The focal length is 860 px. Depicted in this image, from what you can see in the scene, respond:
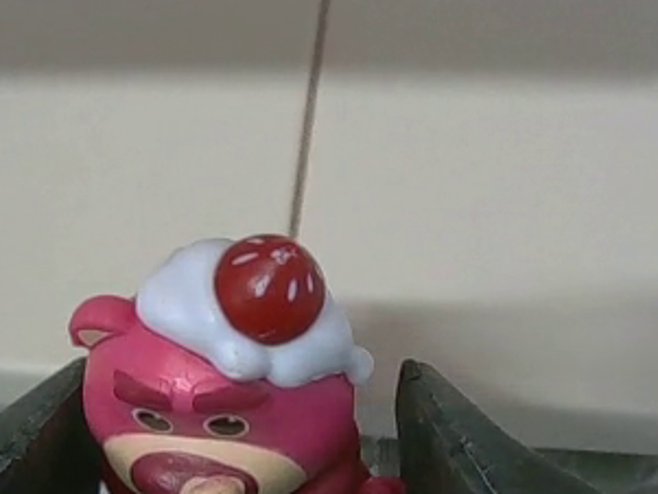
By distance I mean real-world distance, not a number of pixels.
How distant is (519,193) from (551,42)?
0.144 ft

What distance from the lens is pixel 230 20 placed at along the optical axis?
0.721ft

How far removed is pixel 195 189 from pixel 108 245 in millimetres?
23

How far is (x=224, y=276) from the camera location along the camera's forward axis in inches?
3.77

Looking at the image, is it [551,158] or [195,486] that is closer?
[195,486]

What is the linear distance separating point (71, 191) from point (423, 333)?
87 mm

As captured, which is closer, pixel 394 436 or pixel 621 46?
pixel 394 436

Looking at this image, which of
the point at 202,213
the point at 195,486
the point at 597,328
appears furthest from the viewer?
the point at 202,213

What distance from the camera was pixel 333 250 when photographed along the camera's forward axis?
0.598 feet

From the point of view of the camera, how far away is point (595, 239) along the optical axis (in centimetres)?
17.9

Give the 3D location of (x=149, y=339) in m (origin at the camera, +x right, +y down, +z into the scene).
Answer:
(-0.021, 0.011, 0.101)

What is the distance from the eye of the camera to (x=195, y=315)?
0.10 meters

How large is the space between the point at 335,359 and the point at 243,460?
1.7cm

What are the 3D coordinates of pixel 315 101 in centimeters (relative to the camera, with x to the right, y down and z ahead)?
(-0.3, -3.4, 20.4)

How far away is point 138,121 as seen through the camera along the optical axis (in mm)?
205

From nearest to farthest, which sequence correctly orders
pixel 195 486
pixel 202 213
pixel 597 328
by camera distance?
pixel 195 486 → pixel 597 328 → pixel 202 213

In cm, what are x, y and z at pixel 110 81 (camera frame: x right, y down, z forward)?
(-5.4, -4.1, 21.2)

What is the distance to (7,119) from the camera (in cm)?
20.8

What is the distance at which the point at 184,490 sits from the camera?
104 millimetres

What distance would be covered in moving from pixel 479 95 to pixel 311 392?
0.12m

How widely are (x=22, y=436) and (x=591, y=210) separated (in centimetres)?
12.5

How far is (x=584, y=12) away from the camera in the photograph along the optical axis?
212mm

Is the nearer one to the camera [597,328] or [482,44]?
[597,328]
